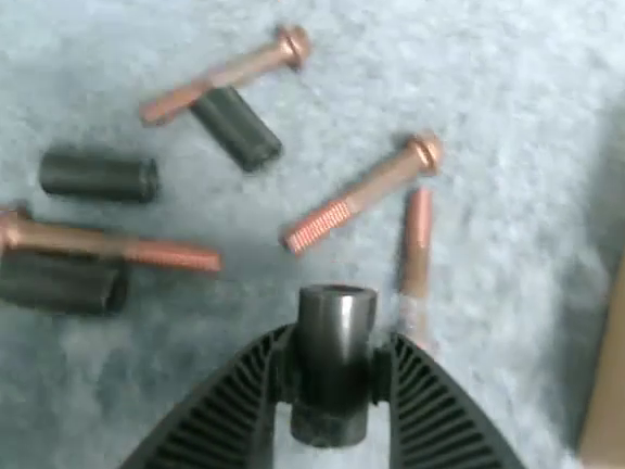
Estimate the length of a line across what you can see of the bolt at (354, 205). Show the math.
True size ≈ 7.2 cm
Edges: (291, 252), (439, 142)
Size in the image = √((439 − 291)² + (252 − 142)²) = 184 px
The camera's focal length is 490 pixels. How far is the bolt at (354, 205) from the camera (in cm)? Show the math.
Distance from the camera = focal length × true size / size in the image = 490 × 7.2 / 184 = 19.2 cm
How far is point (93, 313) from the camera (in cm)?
15.0
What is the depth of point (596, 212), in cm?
21.3
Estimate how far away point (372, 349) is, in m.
0.113
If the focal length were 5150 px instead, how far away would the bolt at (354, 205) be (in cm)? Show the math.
Distance from the camera = focal length × true size / size in the image = 5150 × 7.2 / 184 = 201.5 cm
